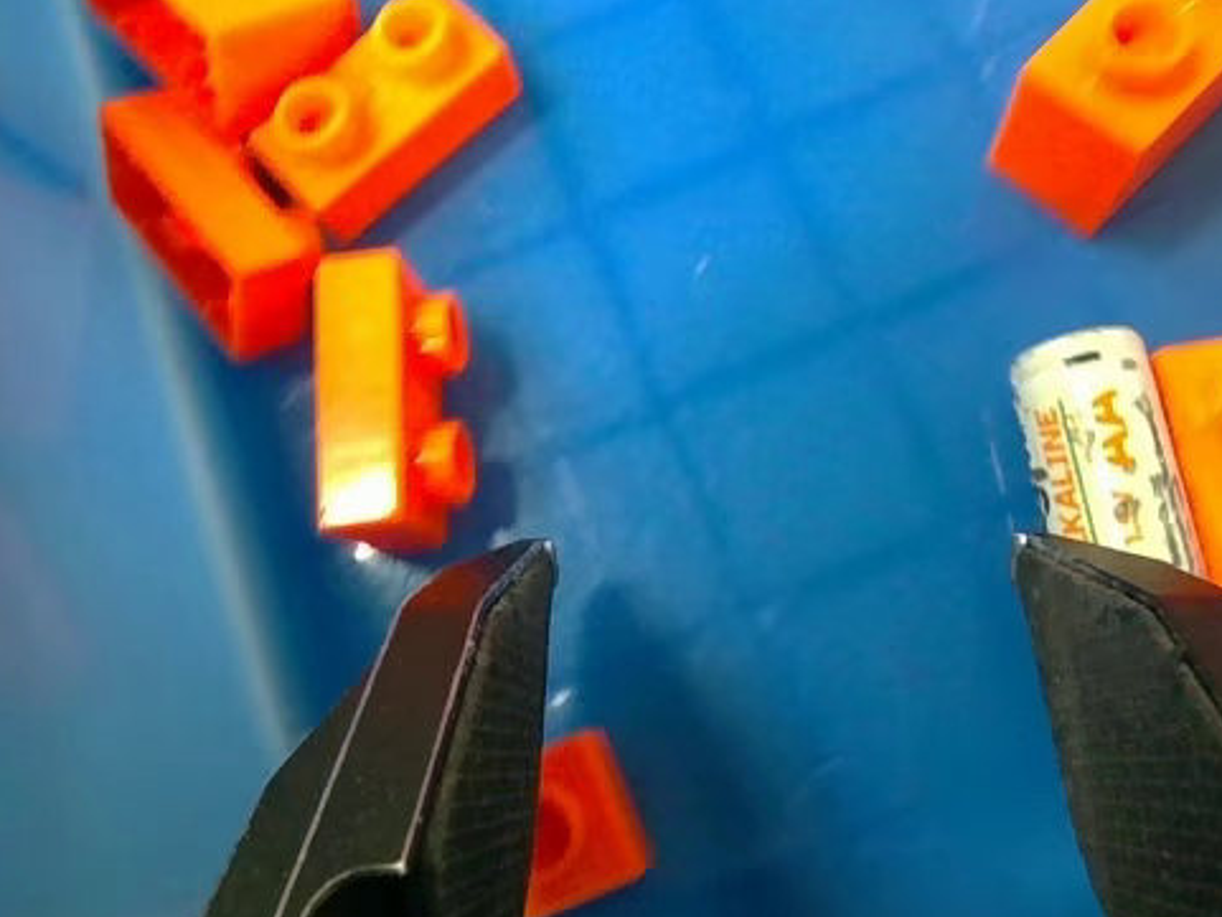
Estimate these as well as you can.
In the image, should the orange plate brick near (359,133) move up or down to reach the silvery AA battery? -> down
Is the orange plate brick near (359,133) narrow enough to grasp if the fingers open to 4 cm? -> yes
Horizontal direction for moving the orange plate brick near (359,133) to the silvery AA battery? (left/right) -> right
